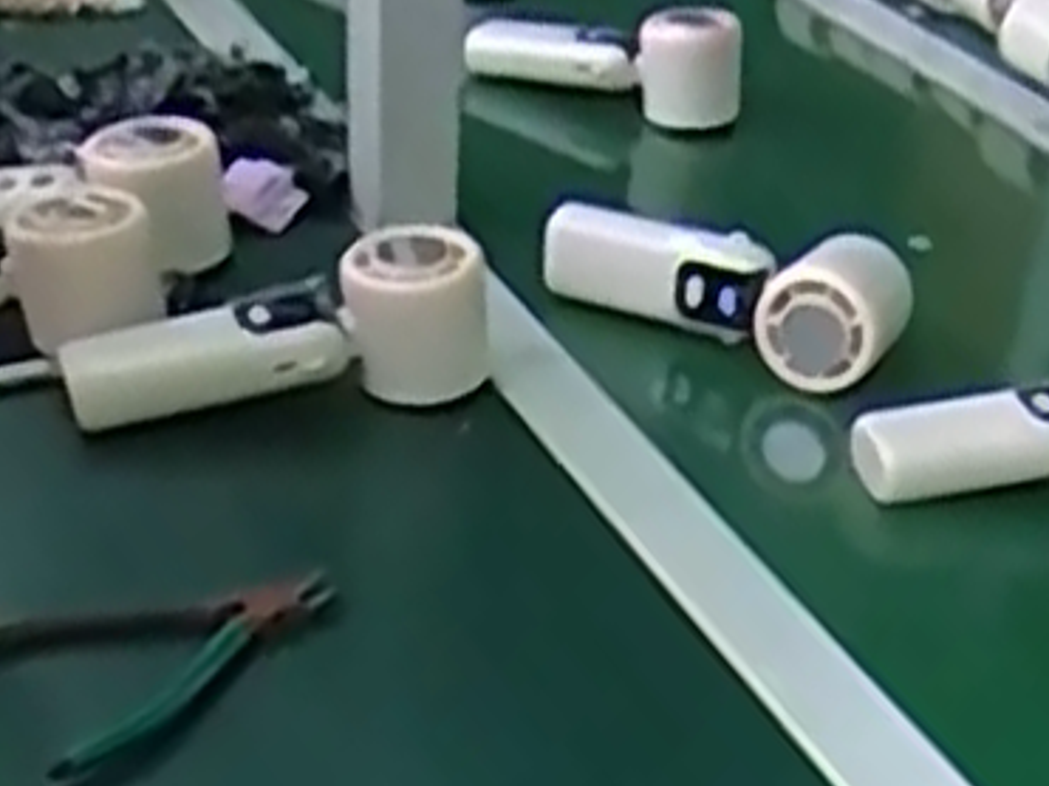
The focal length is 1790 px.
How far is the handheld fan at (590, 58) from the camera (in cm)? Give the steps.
Edges: (466, 69), (741, 69)
Actual span ≈ 16.0 cm
Apparent span = 741 − 466 = 275 px
Depth = focal length × actual span ÷ apparent span = 1790 × 16.0 ÷ 275 = 104.1 cm
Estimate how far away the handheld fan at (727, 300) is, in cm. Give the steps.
Edges: (542, 277), (909, 320)
Actual span ≈ 16.7 cm
Apparent span = √((909 − 542)² + (320 − 277)²) = 370 px
Depth = focal length × actual span ÷ apparent span = 1790 × 16.7 ÷ 370 = 80.8 cm
